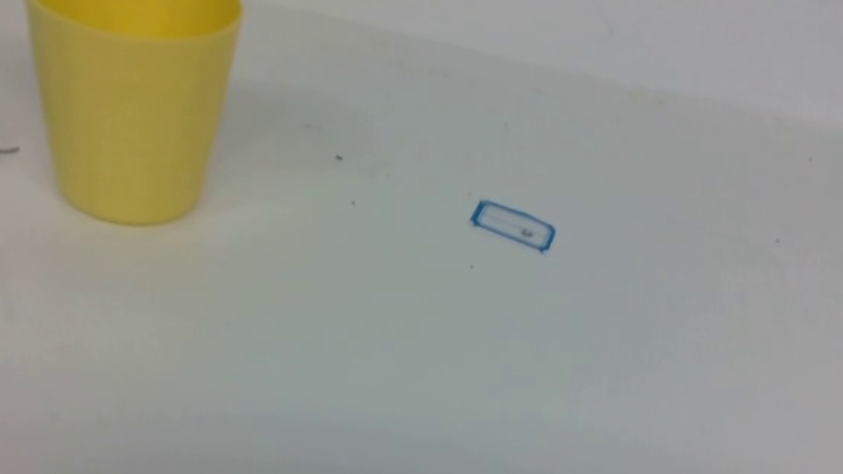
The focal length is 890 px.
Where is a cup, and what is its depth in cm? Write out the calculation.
Pixel: (133, 105)
Opposite edges: (43, 105), (223, 105)
Apparent size = 223 − 43 = 180 px
Actual size ≈ 6.1 cm
Distance from the camera = focal length × actual size ÷ apparent size = 890 × 6.1 ÷ 180 = 30.2 cm
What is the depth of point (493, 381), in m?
0.319
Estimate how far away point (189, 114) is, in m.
0.307
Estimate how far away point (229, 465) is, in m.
0.268
